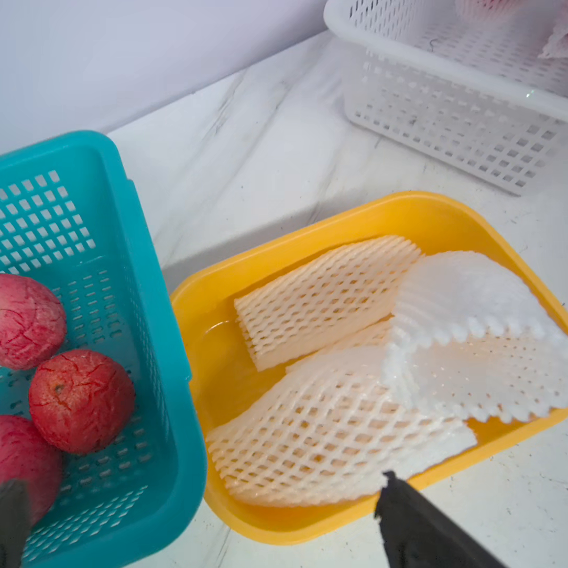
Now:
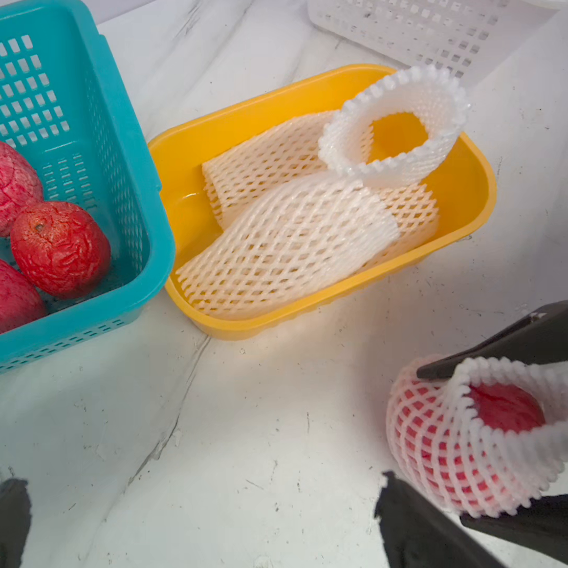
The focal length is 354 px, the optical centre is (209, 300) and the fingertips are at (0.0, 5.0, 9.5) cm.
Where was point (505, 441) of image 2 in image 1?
out of view
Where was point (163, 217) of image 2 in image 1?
[190, 418]
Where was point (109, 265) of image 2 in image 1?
[132, 410]
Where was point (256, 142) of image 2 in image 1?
[296, 279]
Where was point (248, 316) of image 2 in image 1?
[292, 502]
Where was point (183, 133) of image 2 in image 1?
[211, 275]
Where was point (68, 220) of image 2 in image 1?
[89, 381]
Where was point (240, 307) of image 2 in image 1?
[282, 493]
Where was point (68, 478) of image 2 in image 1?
out of view
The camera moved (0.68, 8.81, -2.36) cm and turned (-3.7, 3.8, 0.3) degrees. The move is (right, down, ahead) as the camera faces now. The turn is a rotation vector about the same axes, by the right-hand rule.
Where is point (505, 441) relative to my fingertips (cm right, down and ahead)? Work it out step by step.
In image 1: out of view, so can't triangulate
Depth ≈ 16.1 cm
Right of the camera ≈ 13.5 cm
Down from the camera ≈ 6.0 cm
From the fingertips = (right, down, depth) - fingertips = (13.5, 6.0, 16.1) - (0.0, 5.0, 9.5) = (13.5, 1.0, 6.6) cm
Between the fingers? no
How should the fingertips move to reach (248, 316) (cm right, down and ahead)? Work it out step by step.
In image 1: (292, 502)
Lens distortion: small
With the camera's turn undone = (292, 502) rotated by (3.7, -3.8, -0.3) degrees = (266, 470)
Shift in y = 470 - 316 = 154 px
Pixels from centre = 470 - 300 = 170 px
Depth = (focal length * move down - pixels from centre * move ahead) / shift = (354 * 8.81 - 170 * (-2.36)) / 154 = (3118.74 - (-401.2)) / 154 = 3519.94 / 154 = 22.9 cm
Right of the camera = (x - centre x) * depth / focal length = (248 - 209) * 22.9 / 354 = 2.5 cm
Down from the camera = (y - centre y) * depth / focal length = (316 - 300) * 22.9 / 354 = 1.0 cm
From the fingertips = (right, down, depth) - fingertips = (2.5, 1.0, 22.9) - (0.0, 5.0, 9.5) = (2.5, -4.0, 13.4) cm
Between the fingers? no
